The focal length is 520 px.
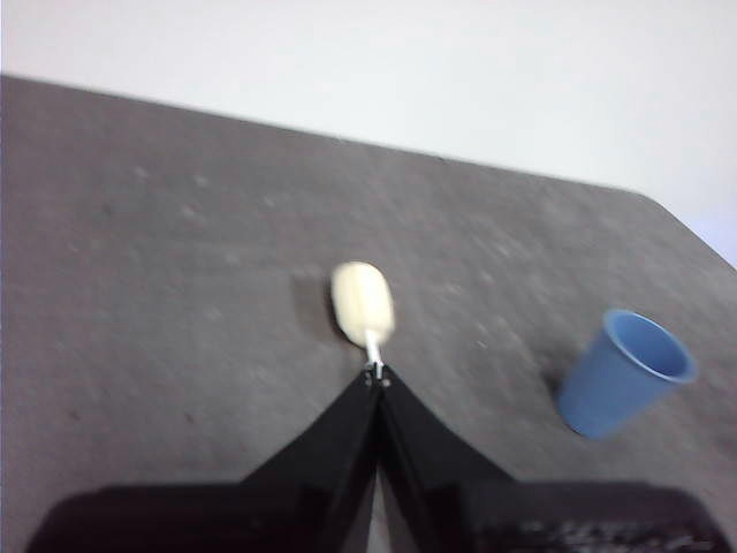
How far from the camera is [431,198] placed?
0.776 meters

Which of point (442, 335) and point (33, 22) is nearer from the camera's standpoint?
point (442, 335)

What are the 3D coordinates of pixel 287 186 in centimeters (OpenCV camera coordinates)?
(-11.4, -11.6, 66.4)

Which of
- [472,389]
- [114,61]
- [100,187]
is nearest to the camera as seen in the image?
[472,389]

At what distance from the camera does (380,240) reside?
641 mm

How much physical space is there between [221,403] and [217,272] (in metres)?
0.150

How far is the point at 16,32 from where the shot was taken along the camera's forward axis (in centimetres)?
61.2

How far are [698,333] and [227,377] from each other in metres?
0.660

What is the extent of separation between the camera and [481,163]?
95.3 cm

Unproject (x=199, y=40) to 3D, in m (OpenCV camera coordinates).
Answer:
(-0.229, -0.306, 0.680)

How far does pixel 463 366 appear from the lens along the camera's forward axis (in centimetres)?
51.8

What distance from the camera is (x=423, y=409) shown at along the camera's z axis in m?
0.103

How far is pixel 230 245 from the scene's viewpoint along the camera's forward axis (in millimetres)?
534

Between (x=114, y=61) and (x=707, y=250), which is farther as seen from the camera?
(x=707, y=250)

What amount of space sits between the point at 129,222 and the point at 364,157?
15.46 inches

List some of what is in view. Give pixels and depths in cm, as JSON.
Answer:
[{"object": "brush", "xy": [363, 302], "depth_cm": 44.2}, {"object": "cup", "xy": [624, 371], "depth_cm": 43.5}]

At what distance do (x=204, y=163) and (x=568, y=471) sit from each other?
520mm

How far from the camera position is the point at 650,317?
730 millimetres
